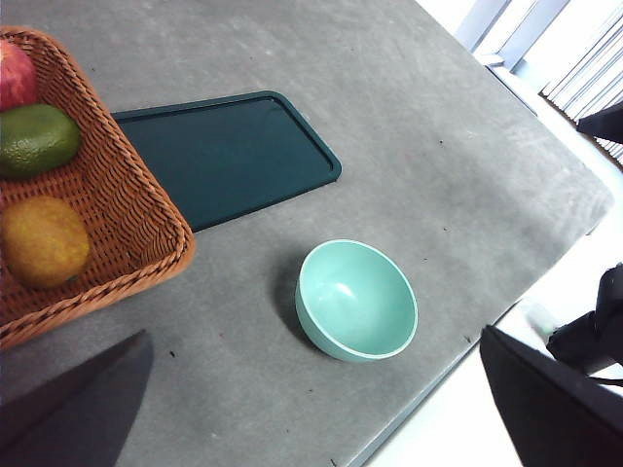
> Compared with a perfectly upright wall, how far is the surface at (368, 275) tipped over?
31 degrees
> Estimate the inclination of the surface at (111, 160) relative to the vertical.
25 degrees
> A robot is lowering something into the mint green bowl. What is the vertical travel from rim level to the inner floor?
4.9cm
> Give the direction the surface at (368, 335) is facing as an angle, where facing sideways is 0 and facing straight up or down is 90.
49 degrees
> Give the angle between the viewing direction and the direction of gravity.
43 degrees
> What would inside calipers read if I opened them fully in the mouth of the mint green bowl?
11.3cm
